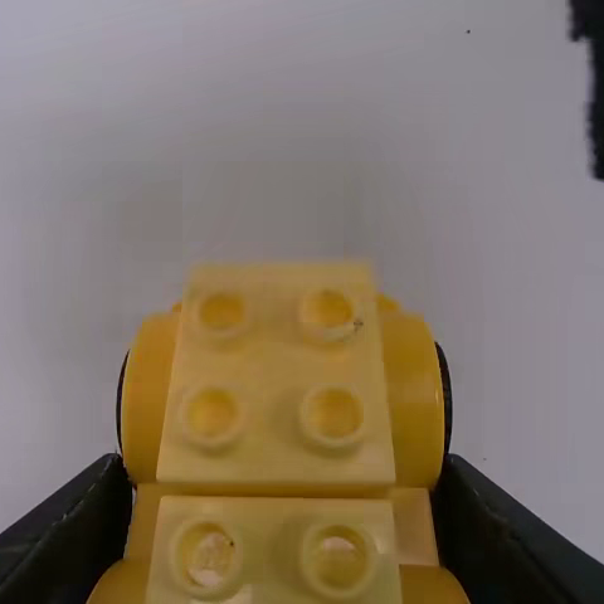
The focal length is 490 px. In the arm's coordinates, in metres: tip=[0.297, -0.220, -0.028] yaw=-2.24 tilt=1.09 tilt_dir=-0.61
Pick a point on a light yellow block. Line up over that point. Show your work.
Light yellow block: pixel (230, 550)
Where the gripper would land: (276, 485)
Gap right in the image: about -0.003 m
Gap up in the image: about -0.017 m
Image right, in the arm's axes = (cos(yaw), sin(yaw)) = (cos(-2.24), sin(-2.24)) = (-0.620, -0.784)
Image up, in the arm's axes = (-sin(yaw), cos(yaw)) = (0.784, -0.620)
Move = gap right * image right + gap up * image up = -0.003 * (-0.620, -0.784) + (-0.017) * (0.784, -0.620) = (-0.011, 0.013) m
Target = tip + move = (0.297, -0.220) + (-0.011, 0.013) = (0.286, -0.207) m
Distance to move = sqrt((-0.011)^2 + 0.013^2) = 0.017 m
Lined up before the move (within 0.02 m)? 0.017 < 0.02, so yes
